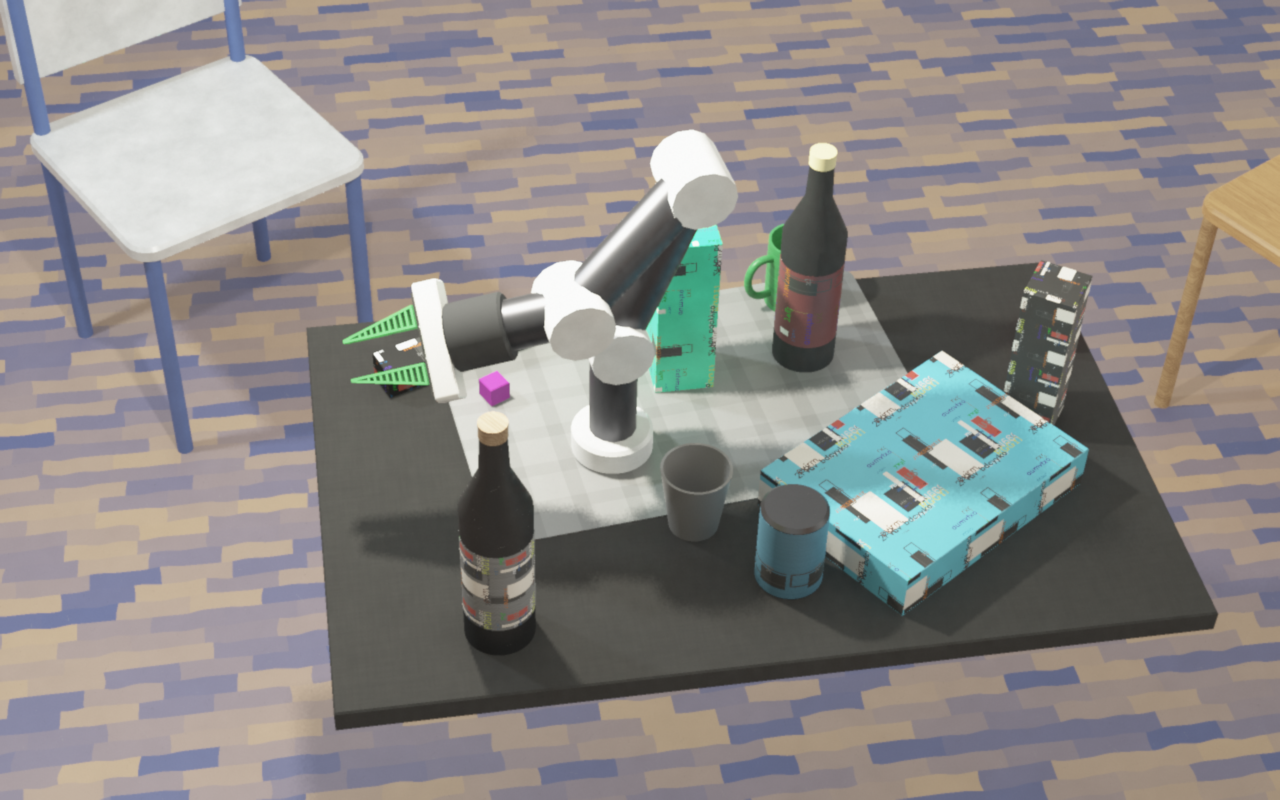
Now find how far the bottle seen at [497, 547] is from the box seen at [929, 478]. Roughly is fine.
0.5m

Depth to pixel [700, 329], please. Roughly is fine.
2.4m

Is pixel [835, 250] more in the foreground than the bottle seen at [497, 547]?
no

Depth estimate for the box seen at [929, 478], please. Roughly is fine.
2.3m

i need the depth for the cup seen at [695, 489]
Roughly is fine.
2.3m

Camera distance of pixel [534, 443]? Roughly is fine.
2.4m

Does pixel [942, 453] lie beyond 1m of the camera?
yes

